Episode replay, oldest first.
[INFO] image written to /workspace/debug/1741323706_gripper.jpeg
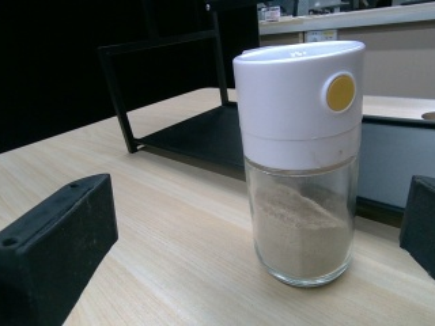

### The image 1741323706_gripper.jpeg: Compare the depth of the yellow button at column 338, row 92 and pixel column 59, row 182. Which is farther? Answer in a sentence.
My answer is pixel column 59, row 182.

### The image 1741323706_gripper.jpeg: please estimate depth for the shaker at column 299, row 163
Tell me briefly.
About 141 millimetres.

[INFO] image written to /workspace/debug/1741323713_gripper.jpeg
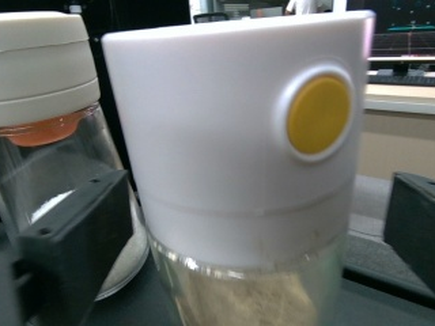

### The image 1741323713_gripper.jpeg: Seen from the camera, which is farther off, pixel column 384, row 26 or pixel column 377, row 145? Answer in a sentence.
Pixel column 384, row 26 lies farther out.

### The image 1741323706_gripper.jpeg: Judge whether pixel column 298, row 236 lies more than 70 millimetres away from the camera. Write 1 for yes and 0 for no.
1

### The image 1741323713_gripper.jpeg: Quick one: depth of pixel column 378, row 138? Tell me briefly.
1374 millimetres from the camera.

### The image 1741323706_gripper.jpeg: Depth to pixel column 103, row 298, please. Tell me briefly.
Somewhere near 197 millimetres.

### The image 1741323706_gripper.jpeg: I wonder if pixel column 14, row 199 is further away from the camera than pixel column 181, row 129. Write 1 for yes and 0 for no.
0

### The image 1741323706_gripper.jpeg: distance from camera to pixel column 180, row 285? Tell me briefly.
195 millimetres from the camera.

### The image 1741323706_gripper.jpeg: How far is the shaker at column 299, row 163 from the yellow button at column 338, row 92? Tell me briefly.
Around 37 millimetres.

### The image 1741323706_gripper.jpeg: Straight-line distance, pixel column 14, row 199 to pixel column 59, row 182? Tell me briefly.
Somewhere around 49 millimetres.

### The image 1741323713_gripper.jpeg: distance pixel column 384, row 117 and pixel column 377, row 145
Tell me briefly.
Roughly 146 millimetres.

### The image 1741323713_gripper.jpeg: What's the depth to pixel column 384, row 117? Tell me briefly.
About 1317 millimetres from the camera.

